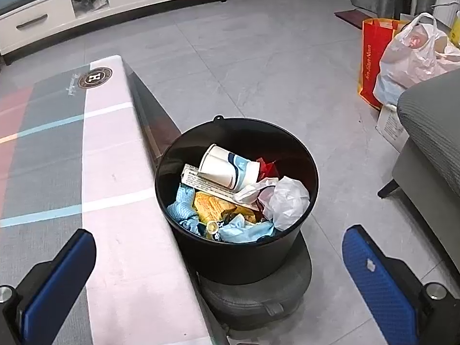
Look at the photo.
Swinging the camera to the left, is the white bag near 420,52 lost from view earlier or later than the middle of the current shot? -> Earlier.
Which side should I shove the white bag near 420,52 from, left or right, so it slides out of the frame across the more distant side edge? -> Right.
